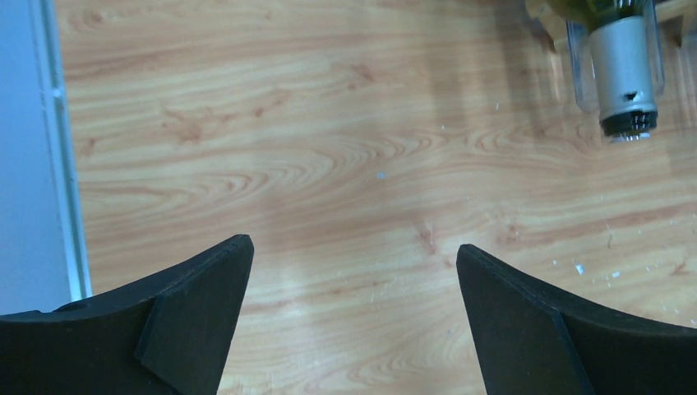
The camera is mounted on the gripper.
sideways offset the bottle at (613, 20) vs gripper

Right: 15.9 centimeters

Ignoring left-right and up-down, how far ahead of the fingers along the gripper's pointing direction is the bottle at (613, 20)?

~14.7 centimeters

